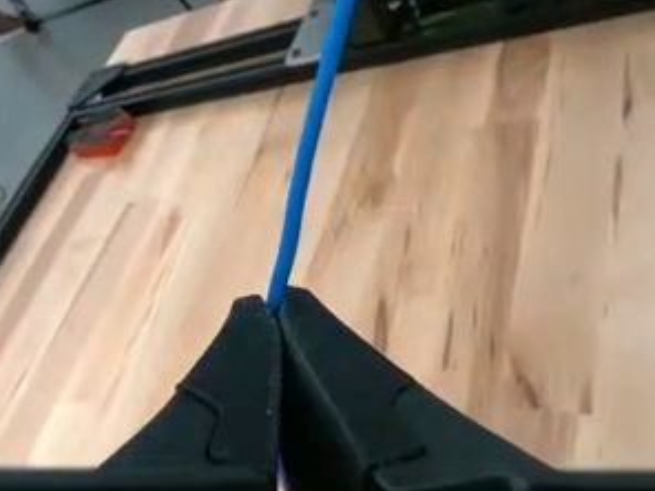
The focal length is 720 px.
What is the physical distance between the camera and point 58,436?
0.475 m

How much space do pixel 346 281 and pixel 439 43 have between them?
215mm

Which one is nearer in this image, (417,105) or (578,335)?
(578,335)

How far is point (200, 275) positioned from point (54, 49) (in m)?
2.728

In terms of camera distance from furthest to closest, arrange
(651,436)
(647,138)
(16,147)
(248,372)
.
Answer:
(16,147)
(647,138)
(651,436)
(248,372)

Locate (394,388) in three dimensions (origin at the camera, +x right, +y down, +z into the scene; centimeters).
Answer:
(0.6, 1.5, 7.7)

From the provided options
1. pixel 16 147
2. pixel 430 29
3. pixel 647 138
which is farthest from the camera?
pixel 16 147

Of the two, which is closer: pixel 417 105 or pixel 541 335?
pixel 541 335

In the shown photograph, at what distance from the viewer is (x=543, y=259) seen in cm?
41.3

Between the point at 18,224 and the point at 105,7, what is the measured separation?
2.526m

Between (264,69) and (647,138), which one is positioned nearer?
(647,138)

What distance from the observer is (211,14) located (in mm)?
778

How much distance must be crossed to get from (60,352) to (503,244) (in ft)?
1.080

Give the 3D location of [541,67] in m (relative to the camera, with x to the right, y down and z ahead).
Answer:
(0.140, -0.121, 0.508)

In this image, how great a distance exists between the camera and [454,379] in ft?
1.271

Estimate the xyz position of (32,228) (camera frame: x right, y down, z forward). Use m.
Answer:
(-0.289, -0.016, 0.666)

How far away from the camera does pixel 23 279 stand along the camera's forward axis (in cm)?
61.4

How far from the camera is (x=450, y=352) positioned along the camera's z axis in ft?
1.309

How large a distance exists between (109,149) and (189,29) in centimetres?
18.5

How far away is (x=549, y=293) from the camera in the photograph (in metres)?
0.399

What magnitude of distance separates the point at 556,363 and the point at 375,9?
315 mm

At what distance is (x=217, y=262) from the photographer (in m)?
0.521

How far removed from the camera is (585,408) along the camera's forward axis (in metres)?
0.354
